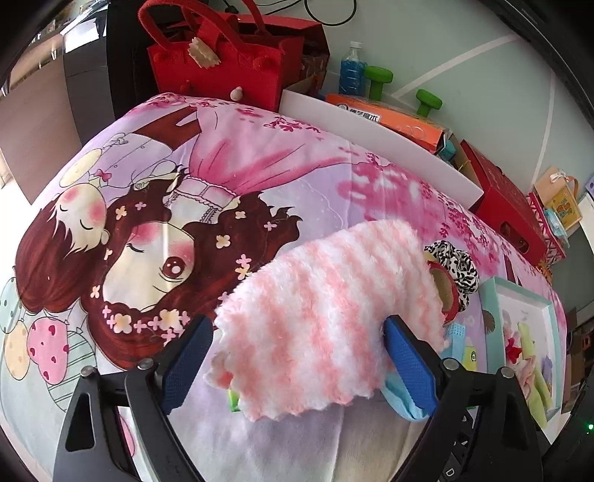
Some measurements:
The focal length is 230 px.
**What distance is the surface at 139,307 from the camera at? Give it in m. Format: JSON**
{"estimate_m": 0.137}

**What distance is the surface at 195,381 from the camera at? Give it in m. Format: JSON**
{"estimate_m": 0.124}

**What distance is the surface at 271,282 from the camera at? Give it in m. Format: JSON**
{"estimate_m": 0.108}

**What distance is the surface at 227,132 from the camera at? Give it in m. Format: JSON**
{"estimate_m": 0.259}

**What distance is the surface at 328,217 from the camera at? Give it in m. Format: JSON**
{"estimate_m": 0.220}

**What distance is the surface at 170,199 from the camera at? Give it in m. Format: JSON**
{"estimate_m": 0.187}

